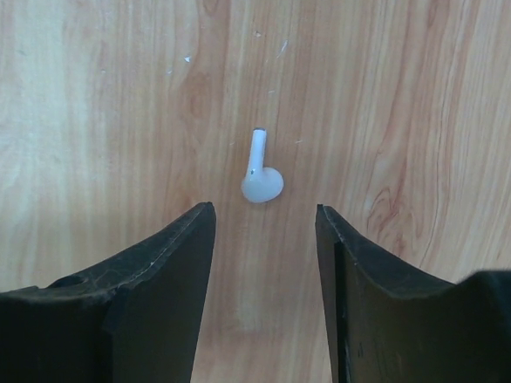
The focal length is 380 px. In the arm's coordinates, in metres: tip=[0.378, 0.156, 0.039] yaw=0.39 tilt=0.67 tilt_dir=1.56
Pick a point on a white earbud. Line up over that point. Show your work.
White earbud: at (262, 182)
Spot straight below the gripper: (250, 197)
Gap right in the picture ≈ 0.005 m
Gap up in the picture ≈ 0.007 m
Picture right, in the arm's axes = (cos(yaw), sin(yaw)) = (cos(0.39), sin(0.39)) = (0.925, 0.380)
Picture up, in the arm's axes = (-sin(yaw), cos(yaw)) = (-0.380, 0.925)
Move = gap right × picture right + gap up × picture up = 0.005 × (0.925, 0.380) + 0.007 × (-0.380, 0.925) = (0.002, 0.008) m
New position = tip + move = (0.378, 0.156) + (0.002, 0.008) = (0.380, 0.164) m
Distance to move = √(0.002² + 0.008²) = 0.008 m
Lined up already (within 0.02 m)? 0.008 < 0.02, so yes
